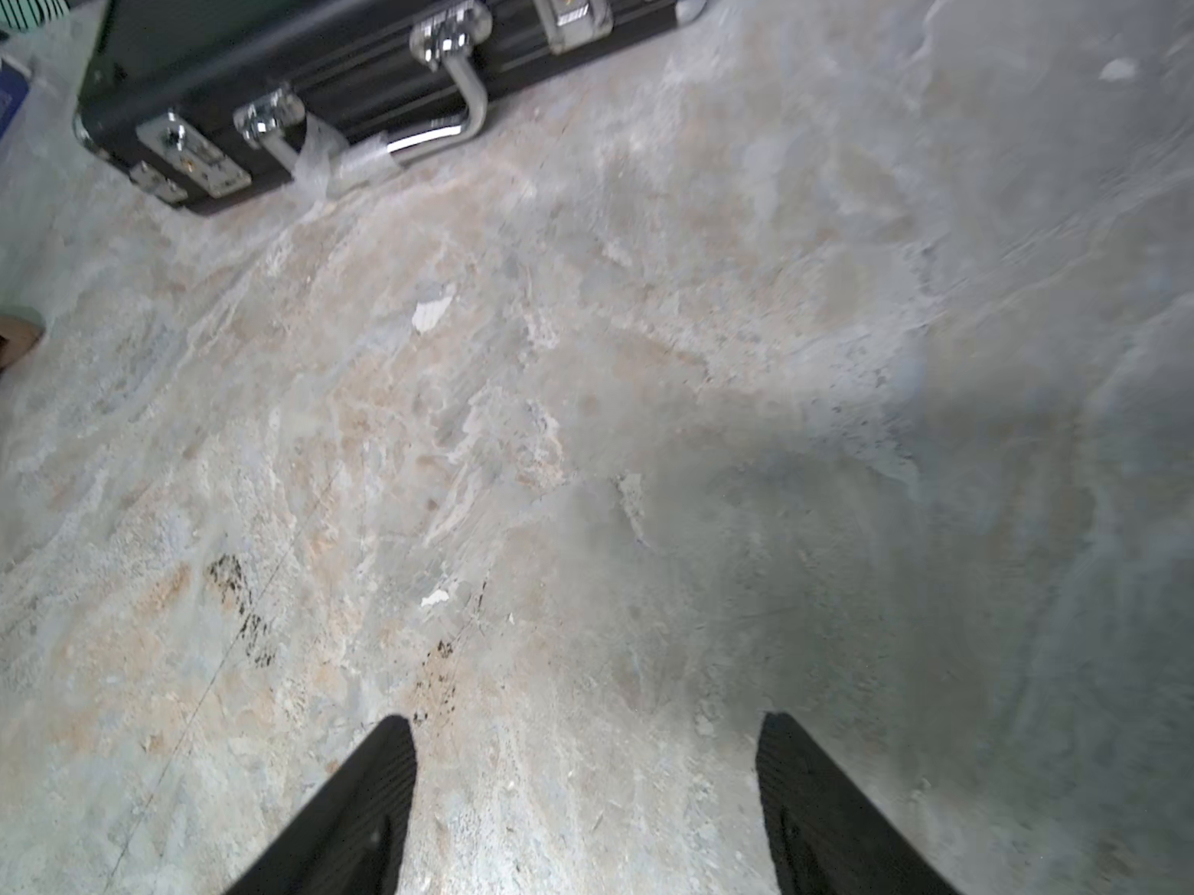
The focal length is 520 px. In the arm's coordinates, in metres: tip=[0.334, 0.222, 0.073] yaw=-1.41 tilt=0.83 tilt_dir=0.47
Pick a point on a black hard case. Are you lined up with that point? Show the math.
Black hard case: at (189, 55)
Where the gripper would land if it went straight down: (636, 704)
Gap right in the picture: about -0.175 m
Gap up in the picture: about 0.240 m
Picture right, in the arm's axes = (cos(yaw), sin(yaw)) = (cos(-1.41), sin(-1.41)) = (0.160, -0.987)
Picture up, in the arm's axes = (-sin(yaw), cos(yaw)) = (0.987, 0.160)
Move = gap right * picture right + gap up * picture up = -0.175 * (0.160, -0.987) + 0.240 * (0.987, 0.160) = (0.209, 0.211) m
Target = tip + move = (0.334, 0.222) + (0.209, 0.211) = (0.543, 0.433) m
Distance to move = sqrt(0.209^2 + 0.211^2) = 0.297 m
Lined up (within 0.02 m)? 0.297 >= 0.02, so no
